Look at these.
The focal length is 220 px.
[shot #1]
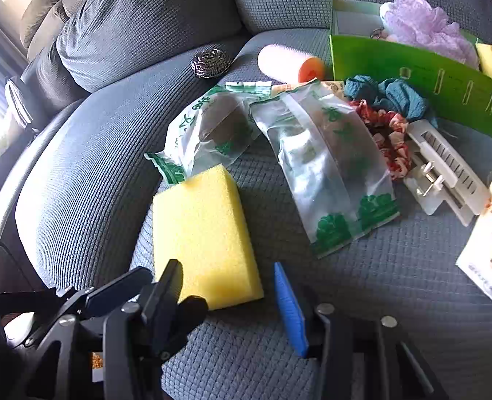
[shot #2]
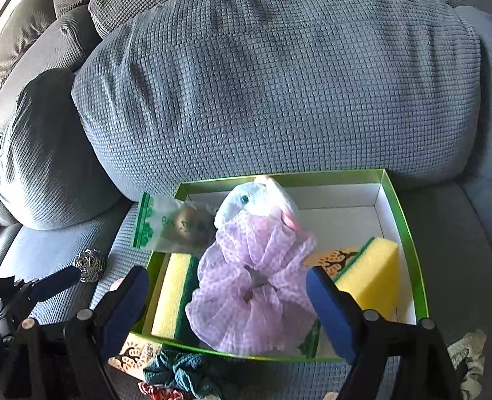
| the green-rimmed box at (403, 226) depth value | 0.189 m |
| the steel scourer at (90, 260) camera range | 0.300 m |
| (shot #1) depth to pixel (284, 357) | 0.110 m |
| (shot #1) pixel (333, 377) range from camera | 0.042 m |
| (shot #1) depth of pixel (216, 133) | 0.161 m |
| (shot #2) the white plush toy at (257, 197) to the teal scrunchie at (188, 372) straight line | 0.189 m |
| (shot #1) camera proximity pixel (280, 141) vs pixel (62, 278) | pixel (280, 141) |
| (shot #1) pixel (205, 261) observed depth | 0.126 m |
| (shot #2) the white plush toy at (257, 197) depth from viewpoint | 0.235 m |
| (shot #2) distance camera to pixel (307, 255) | 0.168 m |
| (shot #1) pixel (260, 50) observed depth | 0.300 m |
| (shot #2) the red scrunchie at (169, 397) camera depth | 0.146 m |
